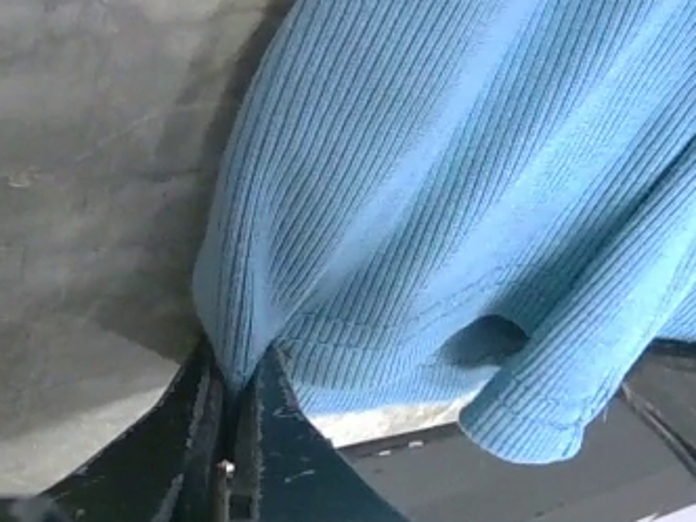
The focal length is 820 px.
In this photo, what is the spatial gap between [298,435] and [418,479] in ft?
0.486

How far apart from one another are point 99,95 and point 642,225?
0.365ft

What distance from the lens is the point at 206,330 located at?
134 mm

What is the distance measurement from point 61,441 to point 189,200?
5.6 cm

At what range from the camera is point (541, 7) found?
12.3 centimetres

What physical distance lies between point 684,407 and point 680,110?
0.100 metres

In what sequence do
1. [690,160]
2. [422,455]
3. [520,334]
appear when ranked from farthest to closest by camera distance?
[422,455], [520,334], [690,160]

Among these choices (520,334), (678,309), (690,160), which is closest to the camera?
(690,160)

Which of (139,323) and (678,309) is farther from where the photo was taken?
(678,309)

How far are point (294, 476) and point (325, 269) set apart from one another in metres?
0.051

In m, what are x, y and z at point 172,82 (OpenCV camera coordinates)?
(-0.023, -0.023, 0.105)

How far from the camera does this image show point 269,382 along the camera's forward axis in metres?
0.120

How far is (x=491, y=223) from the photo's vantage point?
14.6 centimetres

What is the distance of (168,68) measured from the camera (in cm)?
10.3

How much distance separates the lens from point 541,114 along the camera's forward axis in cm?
13.3

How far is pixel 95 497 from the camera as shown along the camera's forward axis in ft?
0.250

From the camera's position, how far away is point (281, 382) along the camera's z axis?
0.397ft

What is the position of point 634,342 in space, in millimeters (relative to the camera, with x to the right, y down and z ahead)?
(61, 18, 182)

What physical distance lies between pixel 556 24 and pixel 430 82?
2.4cm

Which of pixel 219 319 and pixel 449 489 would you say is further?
pixel 449 489

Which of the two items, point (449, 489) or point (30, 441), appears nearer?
point (30, 441)

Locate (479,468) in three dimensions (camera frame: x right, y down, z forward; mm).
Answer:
(40, 64, 258)

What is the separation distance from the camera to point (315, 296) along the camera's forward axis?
14.0 centimetres
